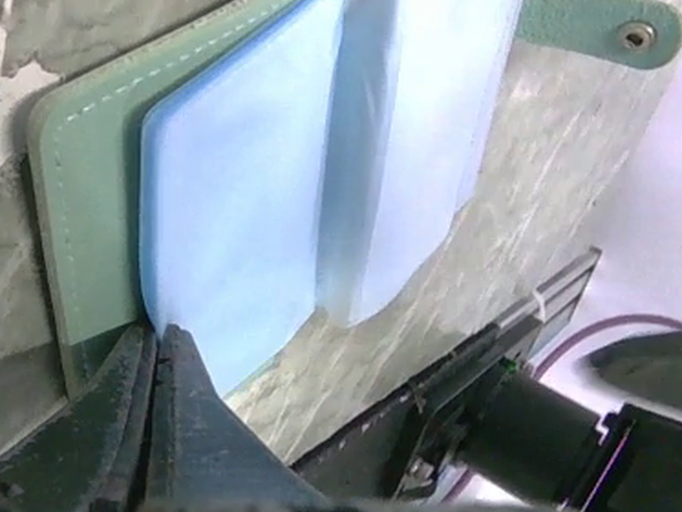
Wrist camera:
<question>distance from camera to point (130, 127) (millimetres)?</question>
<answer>119 millimeters</answer>
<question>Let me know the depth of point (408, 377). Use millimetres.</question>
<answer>367 millimeters</answer>
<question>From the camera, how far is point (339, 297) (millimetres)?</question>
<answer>199 millimeters</answer>
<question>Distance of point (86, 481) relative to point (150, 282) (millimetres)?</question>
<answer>66 millimeters</answer>
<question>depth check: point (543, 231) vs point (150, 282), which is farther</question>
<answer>point (543, 231)</answer>
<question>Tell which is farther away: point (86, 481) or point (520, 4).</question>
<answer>point (520, 4)</answer>
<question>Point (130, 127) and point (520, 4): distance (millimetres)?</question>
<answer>124 millimeters</answer>
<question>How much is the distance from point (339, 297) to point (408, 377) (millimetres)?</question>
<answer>177 millimeters</answer>
